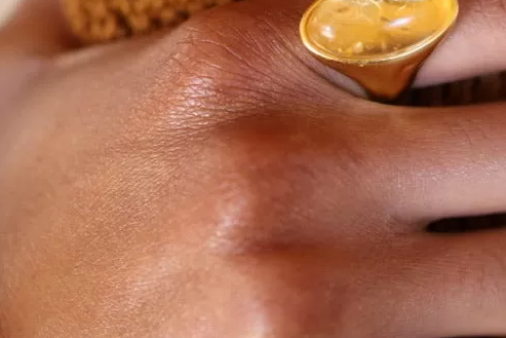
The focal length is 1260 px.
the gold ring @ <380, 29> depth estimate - 192 mm.
